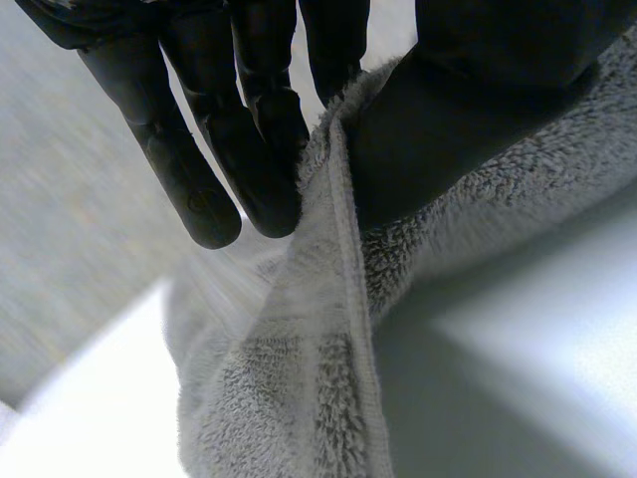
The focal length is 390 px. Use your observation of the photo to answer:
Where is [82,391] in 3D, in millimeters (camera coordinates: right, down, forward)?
(-345, 217, 563)

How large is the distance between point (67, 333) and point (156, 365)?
0.213m

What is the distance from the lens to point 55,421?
530 mm

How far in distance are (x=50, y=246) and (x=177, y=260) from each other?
171 mm

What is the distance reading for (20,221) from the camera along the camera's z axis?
52.5 centimetres

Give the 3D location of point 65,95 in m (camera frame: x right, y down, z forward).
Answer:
(-0.344, -0.199, 0.523)

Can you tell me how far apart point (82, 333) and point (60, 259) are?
0.114 metres

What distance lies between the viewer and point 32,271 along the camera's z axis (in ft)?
1.765

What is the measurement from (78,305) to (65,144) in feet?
0.748

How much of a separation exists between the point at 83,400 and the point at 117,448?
0.227 metres

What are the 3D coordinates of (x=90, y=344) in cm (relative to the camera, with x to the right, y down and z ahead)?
(-34.2, 15.2, 57.8)

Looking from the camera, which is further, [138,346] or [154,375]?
[138,346]

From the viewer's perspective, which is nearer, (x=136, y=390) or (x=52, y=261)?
(x=136, y=390)

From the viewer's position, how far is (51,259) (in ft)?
1.786

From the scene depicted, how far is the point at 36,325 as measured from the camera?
0.549 metres

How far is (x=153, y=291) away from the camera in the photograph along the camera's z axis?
1.973 ft

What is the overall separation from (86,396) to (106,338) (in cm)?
8.7

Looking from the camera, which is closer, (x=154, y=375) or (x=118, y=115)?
(x=154, y=375)

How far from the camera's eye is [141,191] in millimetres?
575

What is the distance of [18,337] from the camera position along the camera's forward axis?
1.782ft

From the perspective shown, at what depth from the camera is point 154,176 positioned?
1.901 ft
